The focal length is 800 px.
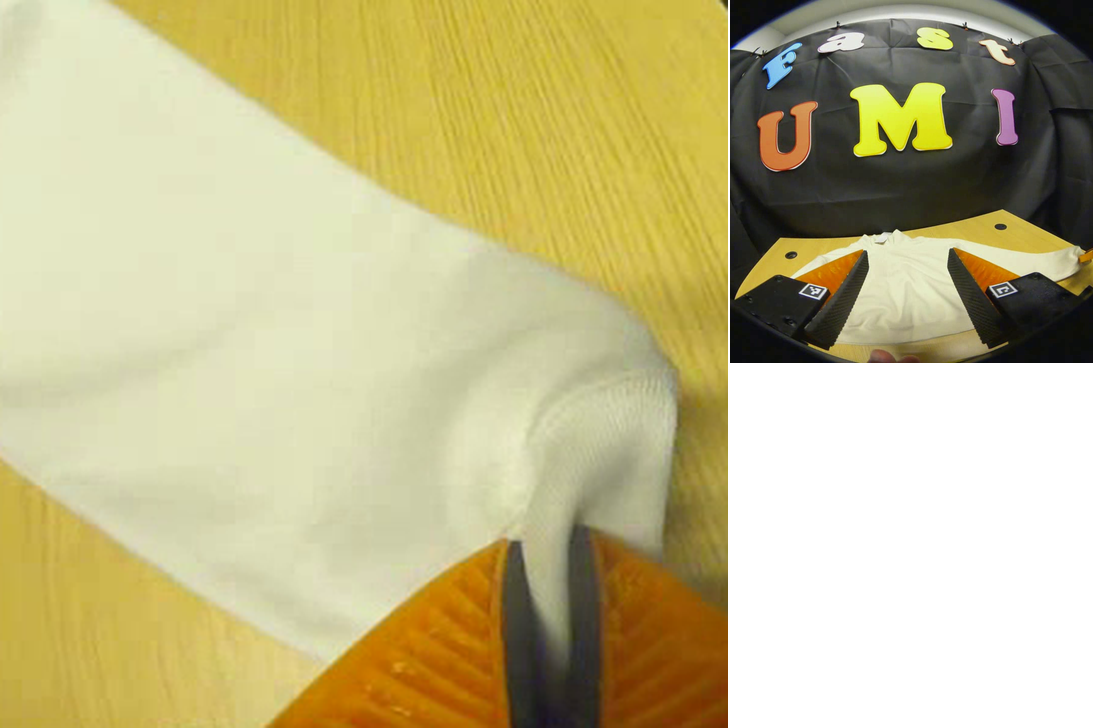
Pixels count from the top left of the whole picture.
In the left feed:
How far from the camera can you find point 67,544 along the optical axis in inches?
9.43

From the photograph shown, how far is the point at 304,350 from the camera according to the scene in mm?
246

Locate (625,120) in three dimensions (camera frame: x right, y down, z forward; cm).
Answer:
(9.8, -10.5, 26.9)

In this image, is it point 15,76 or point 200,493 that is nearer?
point 200,493

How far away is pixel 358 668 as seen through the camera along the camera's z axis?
0.109m

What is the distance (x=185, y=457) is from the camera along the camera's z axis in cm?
23.8

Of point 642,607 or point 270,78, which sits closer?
point 642,607

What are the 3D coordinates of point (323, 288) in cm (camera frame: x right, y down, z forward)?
(-1.3, -2.8, 25.6)

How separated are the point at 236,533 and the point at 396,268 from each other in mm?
109

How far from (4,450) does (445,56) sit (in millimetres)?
251

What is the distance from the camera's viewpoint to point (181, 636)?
0.218 metres

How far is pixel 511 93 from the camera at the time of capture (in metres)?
0.288

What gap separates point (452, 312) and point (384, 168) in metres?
0.082

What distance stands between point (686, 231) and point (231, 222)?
16.1 centimetres

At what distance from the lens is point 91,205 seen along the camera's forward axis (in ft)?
0.966

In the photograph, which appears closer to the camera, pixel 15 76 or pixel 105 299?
pixel 105 299

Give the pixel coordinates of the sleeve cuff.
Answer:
[607, 450]

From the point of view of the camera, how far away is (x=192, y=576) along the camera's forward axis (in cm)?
22.3
